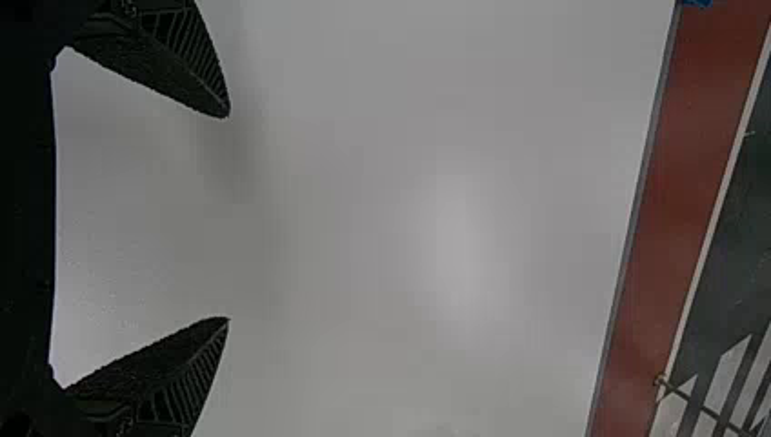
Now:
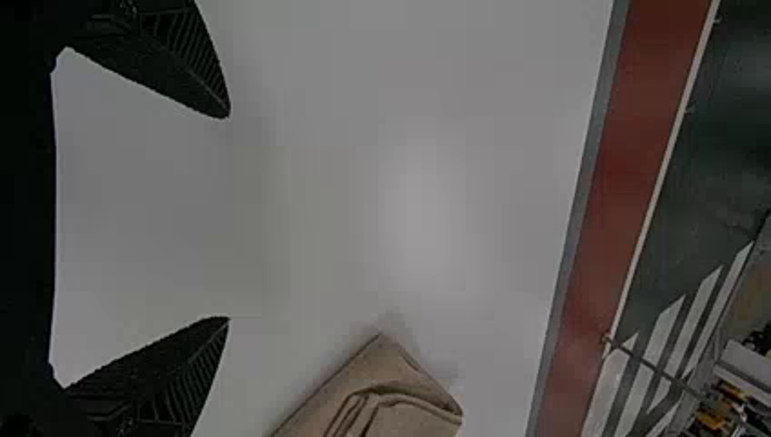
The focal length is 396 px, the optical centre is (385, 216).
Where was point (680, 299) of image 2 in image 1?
[746, 339]
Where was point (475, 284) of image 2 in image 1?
[509, 342]
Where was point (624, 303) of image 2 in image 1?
[679, 342]
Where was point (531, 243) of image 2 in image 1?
[577, 292]
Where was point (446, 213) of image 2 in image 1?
[474, 262]
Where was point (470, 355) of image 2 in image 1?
[503, 422]
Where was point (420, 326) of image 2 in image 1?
[444, 391]
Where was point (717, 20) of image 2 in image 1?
out of view
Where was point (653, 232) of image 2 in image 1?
[711, 265]
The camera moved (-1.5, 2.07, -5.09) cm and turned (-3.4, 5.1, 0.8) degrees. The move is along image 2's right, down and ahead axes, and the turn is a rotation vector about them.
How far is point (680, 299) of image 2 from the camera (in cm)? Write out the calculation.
Match in image 1: (746, 339)
Lens distortion: small
With the camera's turn undone = (746, 339) rotated by (3.4, -5.1, -0.8) degrees = (683, 302)
Disparity in x = 683 − 680 = 3 px, too small to triangulate
Depth by eye ≈ 395.8 cm
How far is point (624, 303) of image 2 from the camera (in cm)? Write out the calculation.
Match in image 1: (679, 342)
Lens distortion: small
With the camera's turn undone = (679, 342) rotated by (3.4, -5.1, -0.8) degrees = (625, 307)
Disparity in y = 307 − 303 = 4 px, too small to triangulate
Depth by eye ≈ 307.6 cm
